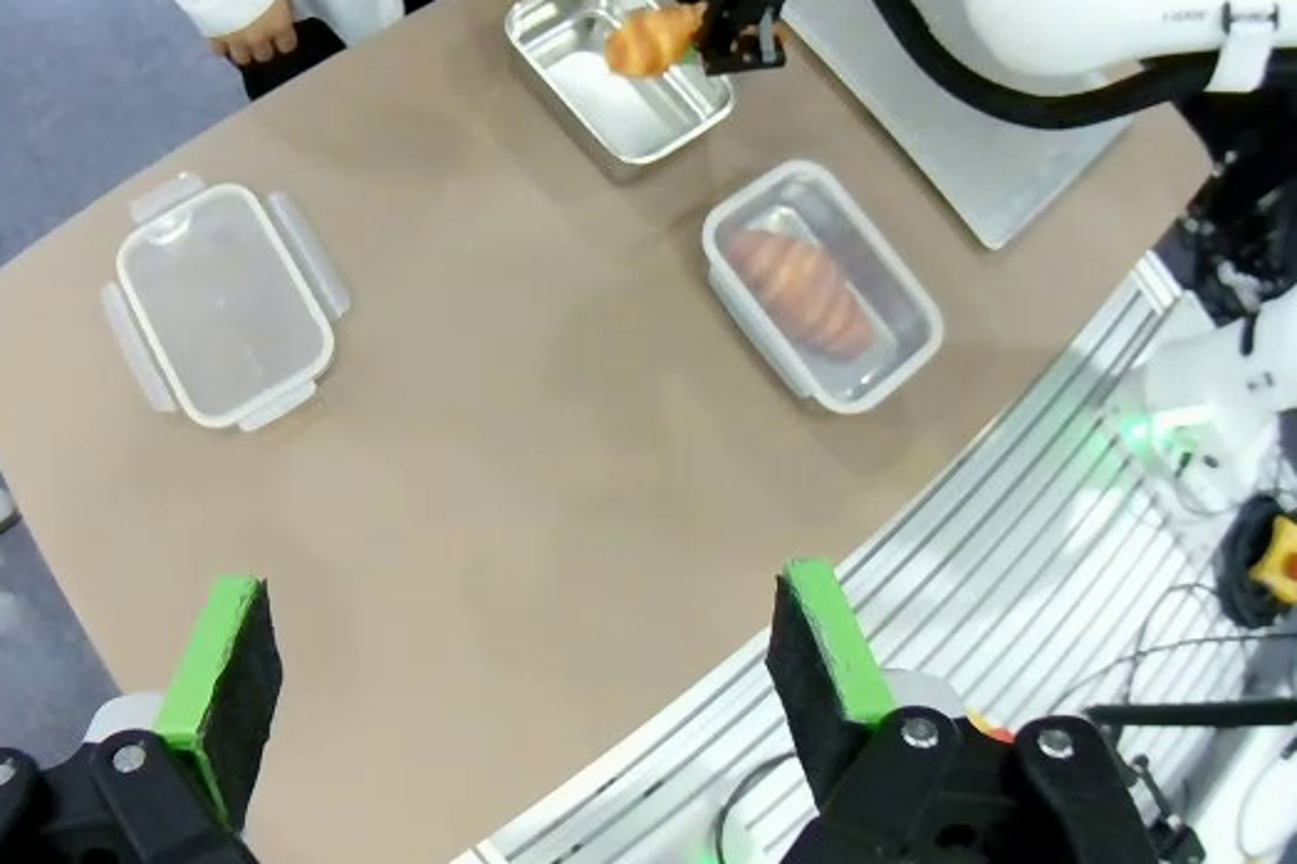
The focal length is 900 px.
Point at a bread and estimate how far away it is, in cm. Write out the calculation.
Pixel: (798, 280)
Opposite edges: (757, 231), (856, 355)
Apparent size = sqrt((856 - 757)^2 + (355 - 231)^2) = 159 px
Real size: about 13.0 cm
Depth = focal length * real size / apparent size = 900 * 13.0 / 159 = 73.6 cm
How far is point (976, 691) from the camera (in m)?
0.760
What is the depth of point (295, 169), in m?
0.723
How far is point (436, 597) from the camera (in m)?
0.631
